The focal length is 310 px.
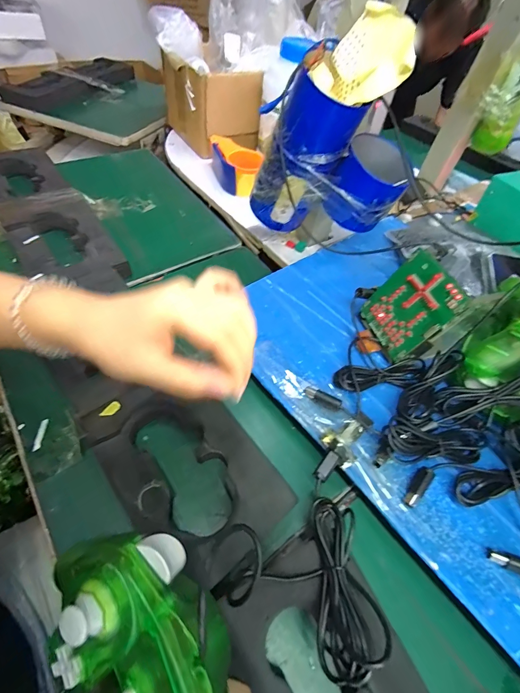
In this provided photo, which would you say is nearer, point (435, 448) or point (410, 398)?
point (435, 448)

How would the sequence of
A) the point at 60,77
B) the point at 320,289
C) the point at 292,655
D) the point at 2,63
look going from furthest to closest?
the point at 2,63
the point at 60,77
the point at 320,289
the point at 292,655

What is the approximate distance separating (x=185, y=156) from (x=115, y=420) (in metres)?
0.67

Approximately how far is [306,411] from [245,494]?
0.346 ft

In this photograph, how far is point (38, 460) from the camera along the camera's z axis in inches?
12.64

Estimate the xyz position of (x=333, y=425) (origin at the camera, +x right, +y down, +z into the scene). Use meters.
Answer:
(0.078, 0.083, 0.327)

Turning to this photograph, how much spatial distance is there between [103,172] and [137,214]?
8.02 inches

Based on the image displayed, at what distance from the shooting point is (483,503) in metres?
0.30

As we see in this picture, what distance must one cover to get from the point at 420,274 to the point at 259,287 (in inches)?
8.12

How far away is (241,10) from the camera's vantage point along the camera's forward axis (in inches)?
26.07

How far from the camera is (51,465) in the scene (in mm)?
319

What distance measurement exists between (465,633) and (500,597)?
4.7 centimetres

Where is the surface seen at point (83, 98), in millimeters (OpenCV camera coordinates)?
(-481, -678, 861)

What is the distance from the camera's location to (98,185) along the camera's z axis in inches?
27.47

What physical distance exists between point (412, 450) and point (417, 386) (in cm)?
8.0

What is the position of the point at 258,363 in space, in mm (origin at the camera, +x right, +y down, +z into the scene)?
(-1, 21, 375)

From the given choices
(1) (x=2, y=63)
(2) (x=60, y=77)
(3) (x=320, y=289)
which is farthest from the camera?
(1) (x=2, y=63)

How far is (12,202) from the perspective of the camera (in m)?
0.52

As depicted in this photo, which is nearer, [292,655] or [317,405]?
[292,655]

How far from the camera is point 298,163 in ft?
1.31

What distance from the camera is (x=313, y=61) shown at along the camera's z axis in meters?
0.35

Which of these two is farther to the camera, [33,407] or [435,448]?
[33,407]

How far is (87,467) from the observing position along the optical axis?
32.0cm
